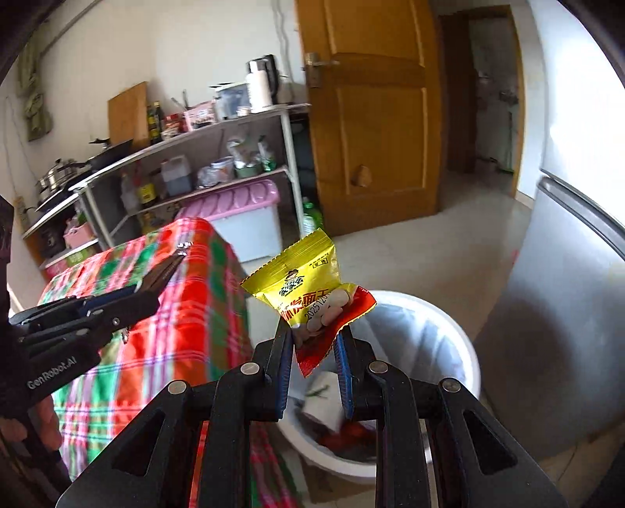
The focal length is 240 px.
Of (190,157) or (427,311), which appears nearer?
(427,311)

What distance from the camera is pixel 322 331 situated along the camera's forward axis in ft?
0.345

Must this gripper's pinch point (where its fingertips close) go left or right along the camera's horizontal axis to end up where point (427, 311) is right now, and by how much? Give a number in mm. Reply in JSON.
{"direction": "right", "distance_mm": 157}

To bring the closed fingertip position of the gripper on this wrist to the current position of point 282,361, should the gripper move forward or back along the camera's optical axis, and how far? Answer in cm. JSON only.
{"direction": "back", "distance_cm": 4.5}

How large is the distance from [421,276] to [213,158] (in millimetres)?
1289

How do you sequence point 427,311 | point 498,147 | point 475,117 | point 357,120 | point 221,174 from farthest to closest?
point 498,147
point 475,117
point 221,174
point 357,120
point 427,311

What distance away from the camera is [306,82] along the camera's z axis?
861 millimetres

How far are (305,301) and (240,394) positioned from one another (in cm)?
5.1

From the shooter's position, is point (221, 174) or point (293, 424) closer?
point (293, 424)

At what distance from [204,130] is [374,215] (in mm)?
979

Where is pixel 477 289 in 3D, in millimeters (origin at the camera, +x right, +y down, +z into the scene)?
(758, 122, 898)

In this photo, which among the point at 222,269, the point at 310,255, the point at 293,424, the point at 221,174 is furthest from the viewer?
the point at 221,174

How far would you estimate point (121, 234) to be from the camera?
1.034 meters

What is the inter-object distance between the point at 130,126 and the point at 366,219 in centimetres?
149.7

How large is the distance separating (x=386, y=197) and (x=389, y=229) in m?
0.194

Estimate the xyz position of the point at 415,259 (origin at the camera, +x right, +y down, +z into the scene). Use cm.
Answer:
(51.8, -1.7, 111.7)

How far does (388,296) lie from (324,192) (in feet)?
3.116

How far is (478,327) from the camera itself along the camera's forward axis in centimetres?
75.4

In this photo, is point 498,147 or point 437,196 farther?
point 498,147

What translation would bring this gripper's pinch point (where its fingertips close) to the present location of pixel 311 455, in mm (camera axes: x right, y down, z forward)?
(0, 140, 40)

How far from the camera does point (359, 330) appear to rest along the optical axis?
35.0 centimetres

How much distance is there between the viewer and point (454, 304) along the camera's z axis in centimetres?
86.6

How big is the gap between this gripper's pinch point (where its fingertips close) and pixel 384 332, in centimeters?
25.6

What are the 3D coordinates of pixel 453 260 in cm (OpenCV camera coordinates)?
(73.1, -1.4, 107.9)

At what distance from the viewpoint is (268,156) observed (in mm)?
1170

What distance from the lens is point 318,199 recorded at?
1.228m

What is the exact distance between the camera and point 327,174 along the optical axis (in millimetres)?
1132
